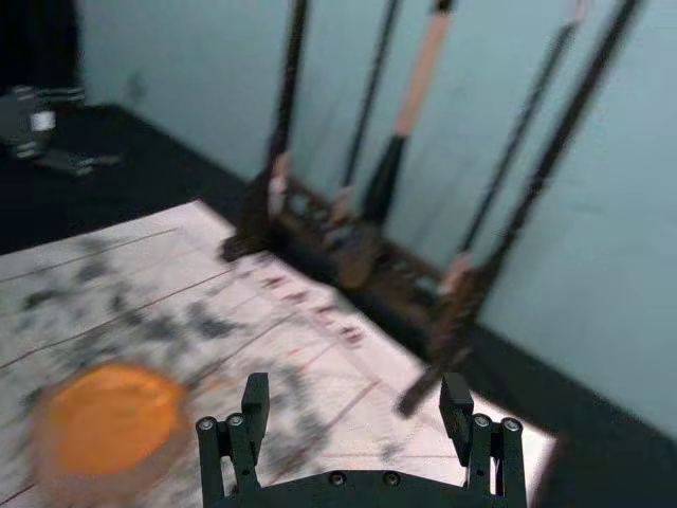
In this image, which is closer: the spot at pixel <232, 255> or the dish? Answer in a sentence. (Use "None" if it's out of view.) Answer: Out of the spot at pixel <232, 255> and the dish, closest to the camera is the dish.
